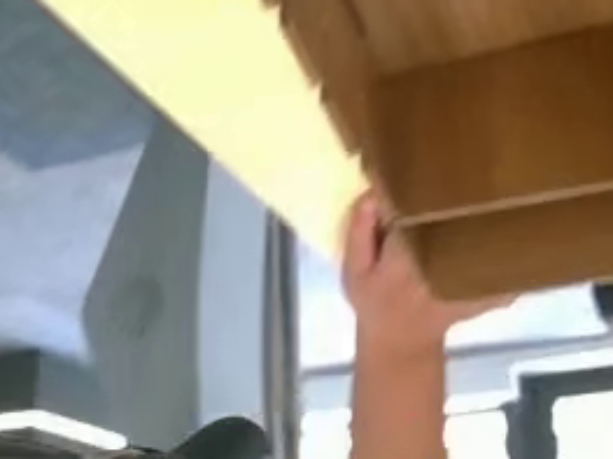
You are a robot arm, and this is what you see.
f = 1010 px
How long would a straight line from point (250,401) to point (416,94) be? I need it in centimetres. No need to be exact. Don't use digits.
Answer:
one hundred twenty-eight centimetres
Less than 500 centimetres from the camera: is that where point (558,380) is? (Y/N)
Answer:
Y
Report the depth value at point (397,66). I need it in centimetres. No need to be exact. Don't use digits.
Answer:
thirty-two centimetres
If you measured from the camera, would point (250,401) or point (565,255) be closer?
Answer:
point (565,255)
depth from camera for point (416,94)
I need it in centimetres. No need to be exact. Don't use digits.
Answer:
thirty-two centimetres
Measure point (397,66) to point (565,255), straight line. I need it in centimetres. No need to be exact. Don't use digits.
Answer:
eight centimetres
